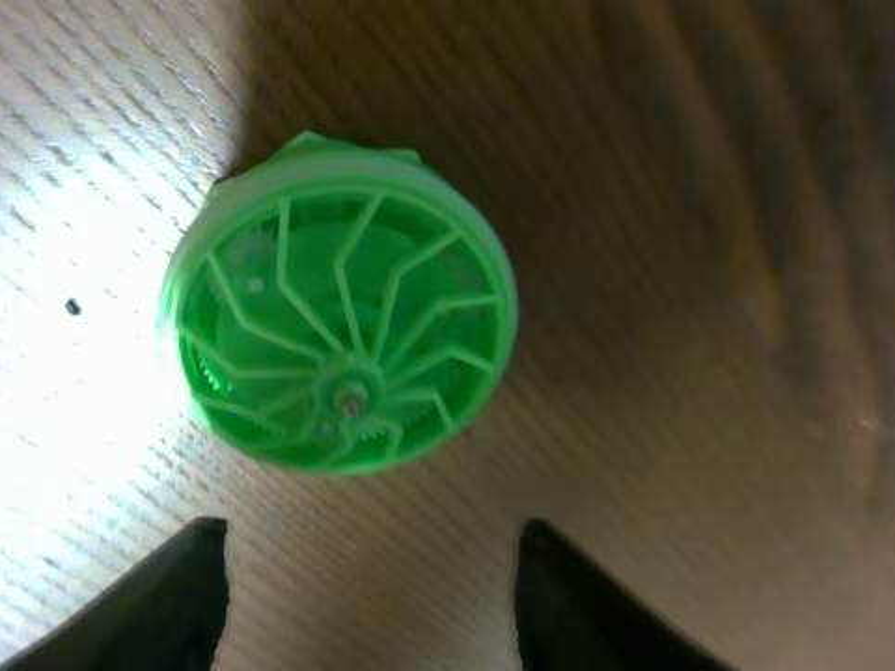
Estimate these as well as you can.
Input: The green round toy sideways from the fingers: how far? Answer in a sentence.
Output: My estimate is 0.002 metres to the left.
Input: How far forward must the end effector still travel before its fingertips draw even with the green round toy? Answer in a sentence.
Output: I'd say 0.006 metres.
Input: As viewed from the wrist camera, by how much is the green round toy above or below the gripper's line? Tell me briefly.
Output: Just 0.039 metres up.
